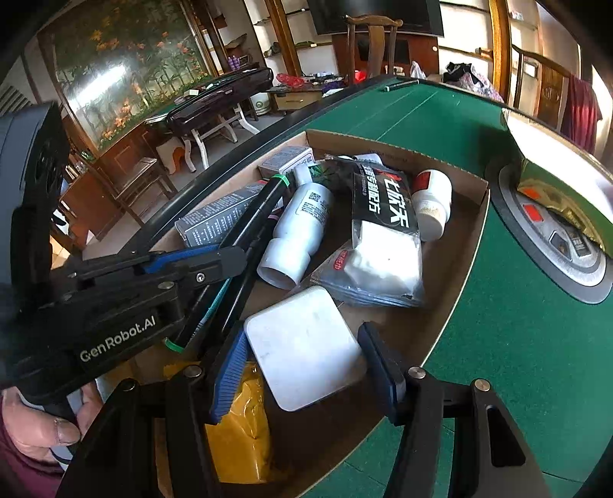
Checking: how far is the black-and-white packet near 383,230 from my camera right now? 0.124 m
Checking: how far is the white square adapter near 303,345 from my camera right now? 0.101 m
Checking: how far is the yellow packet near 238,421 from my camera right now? 0.092 m
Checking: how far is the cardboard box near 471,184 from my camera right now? 0.145 m
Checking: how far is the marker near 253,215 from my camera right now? 0.156 m
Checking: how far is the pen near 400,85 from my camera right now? 0.397 m
